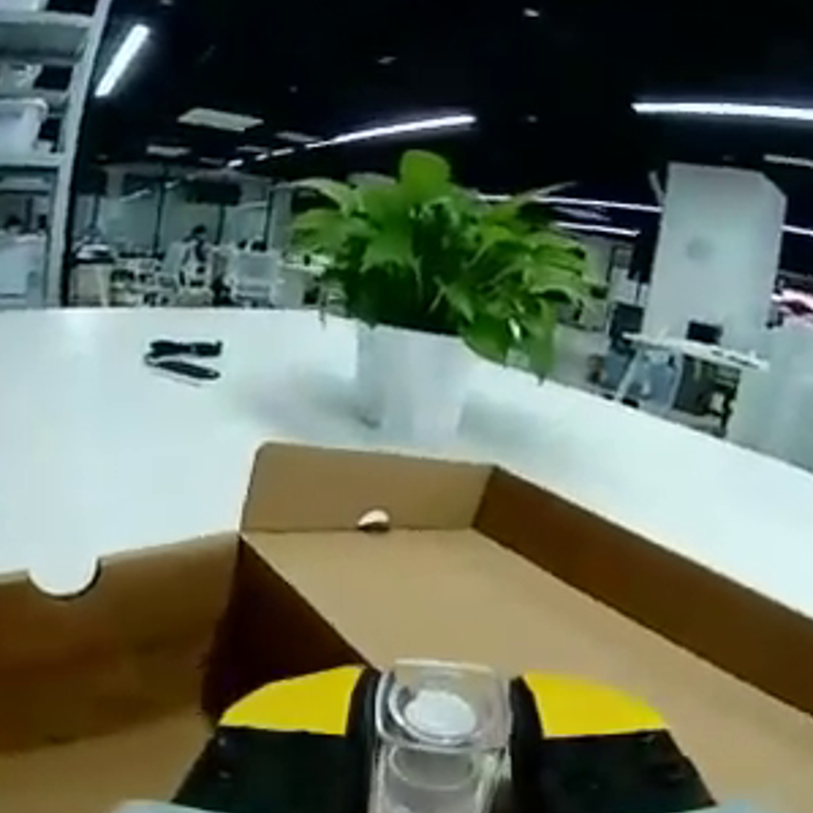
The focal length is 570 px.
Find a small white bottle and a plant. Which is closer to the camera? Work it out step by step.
Small white bottle: pixel (439, 708), depth ≈ 10.4 cm
Plant: pixel (439, 259), depth ≈ 61.2 cm
Compare the depths: 10.4 < 61.2
Closer to the camera: small white bottle
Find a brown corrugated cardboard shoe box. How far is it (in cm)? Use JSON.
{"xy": [99, 686], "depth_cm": 19.1}
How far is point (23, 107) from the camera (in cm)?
161.9
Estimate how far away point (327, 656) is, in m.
0.176
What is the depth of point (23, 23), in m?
1.369
